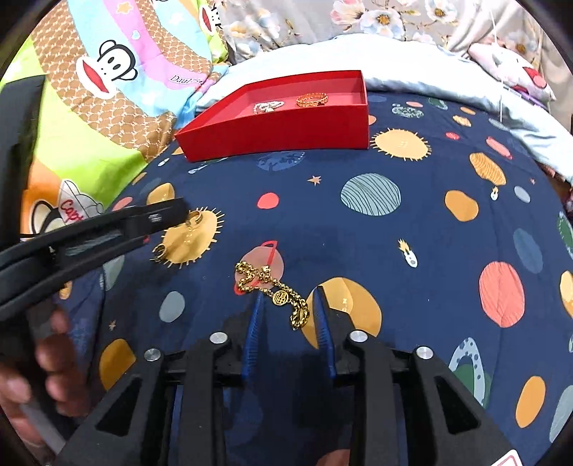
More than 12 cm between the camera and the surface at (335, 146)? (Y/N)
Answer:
Y
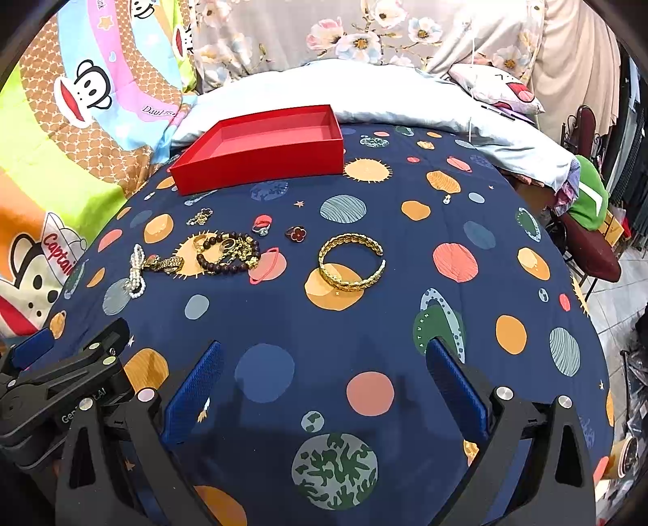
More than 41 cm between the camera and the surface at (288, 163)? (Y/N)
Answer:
N
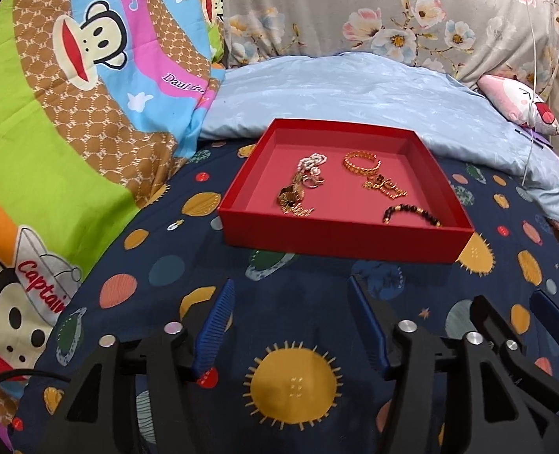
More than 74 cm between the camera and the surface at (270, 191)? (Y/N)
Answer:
N
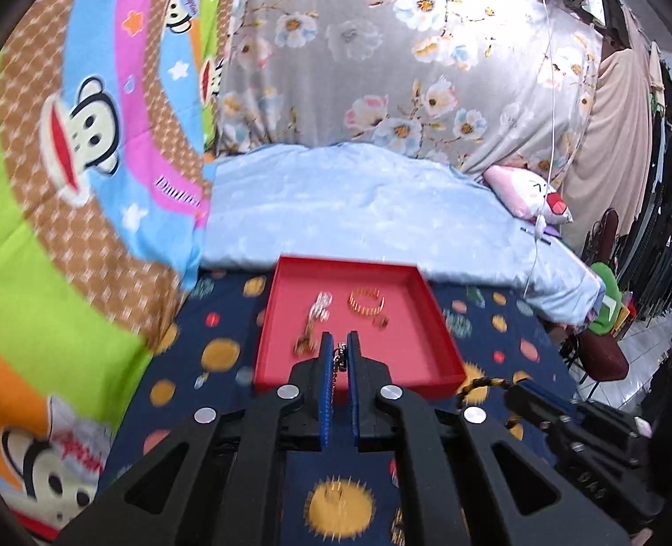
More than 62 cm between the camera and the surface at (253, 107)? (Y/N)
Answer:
Y
